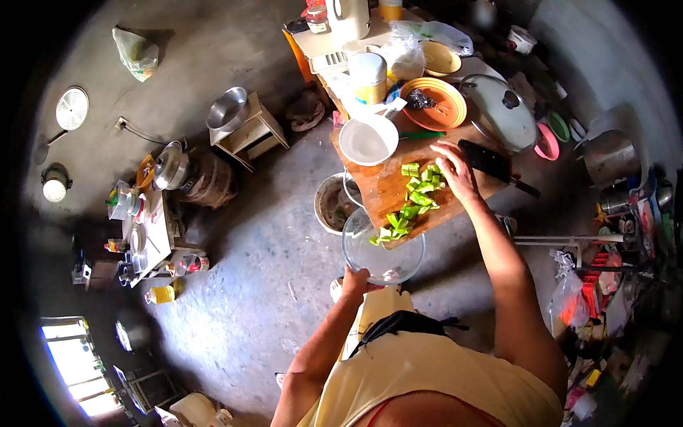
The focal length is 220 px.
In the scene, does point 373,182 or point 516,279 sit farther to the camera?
point 373,182

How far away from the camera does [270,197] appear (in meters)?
1.477

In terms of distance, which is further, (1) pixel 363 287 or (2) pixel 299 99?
(2) pixel 299 99

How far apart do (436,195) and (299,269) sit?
1131mm

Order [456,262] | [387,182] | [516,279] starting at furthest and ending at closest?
[456,262] > [387,182] > [516,279]

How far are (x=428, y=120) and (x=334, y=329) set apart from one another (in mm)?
579

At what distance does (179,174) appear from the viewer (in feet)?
3.081

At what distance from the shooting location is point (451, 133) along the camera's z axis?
0.551m

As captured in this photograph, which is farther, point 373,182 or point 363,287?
point 373,182

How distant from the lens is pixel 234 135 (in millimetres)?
1164

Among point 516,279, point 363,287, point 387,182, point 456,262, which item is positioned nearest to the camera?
point 516,279

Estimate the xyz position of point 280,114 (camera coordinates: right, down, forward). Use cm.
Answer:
(-58.1, -77.4, 141.3)

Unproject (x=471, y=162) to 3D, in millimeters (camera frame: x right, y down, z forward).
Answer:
(308, -153, 527)

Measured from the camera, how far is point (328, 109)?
4.885ft

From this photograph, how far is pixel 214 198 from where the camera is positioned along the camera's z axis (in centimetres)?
127.8

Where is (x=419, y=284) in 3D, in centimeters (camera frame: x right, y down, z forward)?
(39.4, 42.4, 133.7)

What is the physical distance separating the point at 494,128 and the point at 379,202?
44.5 cm

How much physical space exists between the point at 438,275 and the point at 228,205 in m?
1.580

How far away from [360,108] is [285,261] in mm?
1141

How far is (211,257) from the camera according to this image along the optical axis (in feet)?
4.792

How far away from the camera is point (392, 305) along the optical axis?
2.481 feet

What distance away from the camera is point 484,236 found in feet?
1.304

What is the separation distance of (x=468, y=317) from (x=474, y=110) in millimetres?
1281
